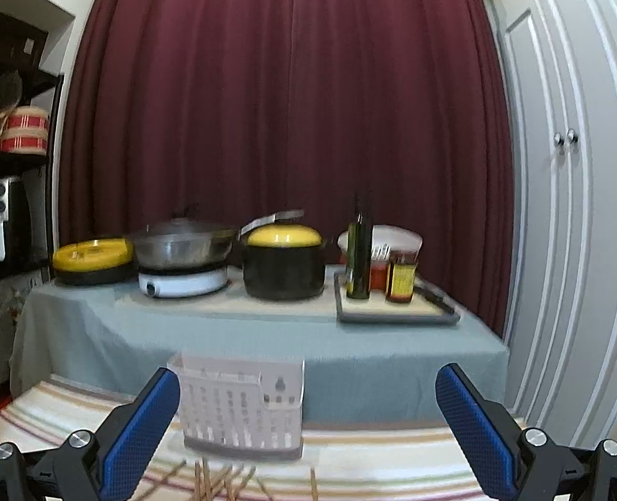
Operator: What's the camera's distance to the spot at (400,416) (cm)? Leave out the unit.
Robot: 58.7
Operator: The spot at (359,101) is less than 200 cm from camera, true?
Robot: yes
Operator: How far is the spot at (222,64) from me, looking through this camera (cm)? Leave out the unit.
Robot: 100.7
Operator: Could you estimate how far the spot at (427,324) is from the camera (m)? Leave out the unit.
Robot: 0.664
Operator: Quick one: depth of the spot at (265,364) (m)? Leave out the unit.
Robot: 0.430
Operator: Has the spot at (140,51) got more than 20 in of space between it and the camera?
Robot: yes
